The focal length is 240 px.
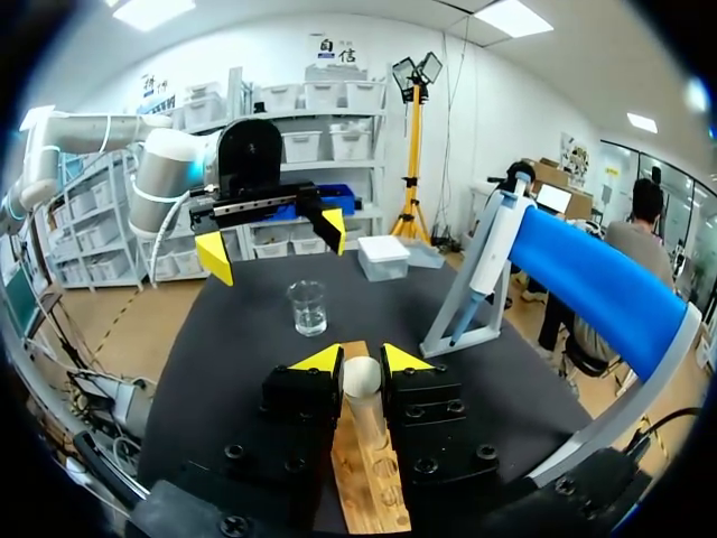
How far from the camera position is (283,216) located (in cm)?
170.1

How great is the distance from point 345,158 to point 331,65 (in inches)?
42.59

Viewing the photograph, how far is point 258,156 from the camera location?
0.200 metres

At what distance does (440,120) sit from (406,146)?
1.704 ft

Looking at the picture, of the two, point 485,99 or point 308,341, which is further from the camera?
point 485,99

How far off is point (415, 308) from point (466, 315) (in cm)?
21.6

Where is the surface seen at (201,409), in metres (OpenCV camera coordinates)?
(-0.244, 0.220, 0.240)

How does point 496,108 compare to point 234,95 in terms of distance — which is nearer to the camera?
point 234,95

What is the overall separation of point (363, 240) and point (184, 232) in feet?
5.941

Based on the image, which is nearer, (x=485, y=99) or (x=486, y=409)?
(x=486, y=409)

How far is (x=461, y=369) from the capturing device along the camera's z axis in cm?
33.7

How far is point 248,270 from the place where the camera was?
0.613 metres

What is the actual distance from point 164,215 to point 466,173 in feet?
9.321

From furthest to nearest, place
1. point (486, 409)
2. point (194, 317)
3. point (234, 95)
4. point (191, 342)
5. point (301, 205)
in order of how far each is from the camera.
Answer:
point (234, 95) → point (194, 317) → point (191, 342) → point (486, 409) → point (301, 205)

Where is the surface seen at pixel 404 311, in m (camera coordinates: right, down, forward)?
(0.086, 0.100, 0.478)

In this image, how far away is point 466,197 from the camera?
2596 mm

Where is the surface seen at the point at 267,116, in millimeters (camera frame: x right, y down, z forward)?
(-696, -1061, 1371)

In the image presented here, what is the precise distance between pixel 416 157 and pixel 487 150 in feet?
4.609

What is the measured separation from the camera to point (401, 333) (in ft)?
1.378

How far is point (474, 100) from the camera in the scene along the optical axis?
80.54 inches

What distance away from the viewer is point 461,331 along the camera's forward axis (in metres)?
0.279

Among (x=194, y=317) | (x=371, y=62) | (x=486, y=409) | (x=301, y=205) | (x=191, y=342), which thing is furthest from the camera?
(x=371, y=62)

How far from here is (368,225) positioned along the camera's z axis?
2.392 m
